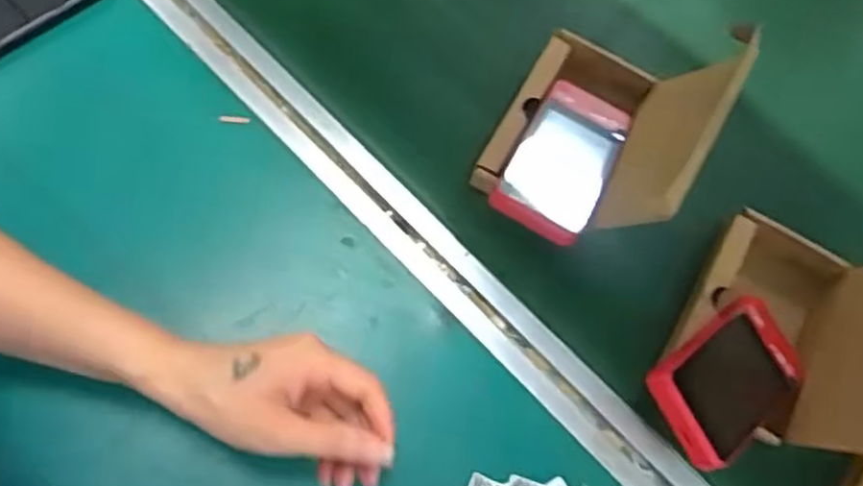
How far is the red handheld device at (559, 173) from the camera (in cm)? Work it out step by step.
Edge pixels: (596, 96), (528, 229)
Physical span ≈ 10.3 cm
Span in the image = √((596 - 528)² + (229 - 96)²) = 149 px
Focal length ≈ 740 px
Depth = focal length × physical span / span in the image = 740 × 10.3 / 149 = 51.2 cm
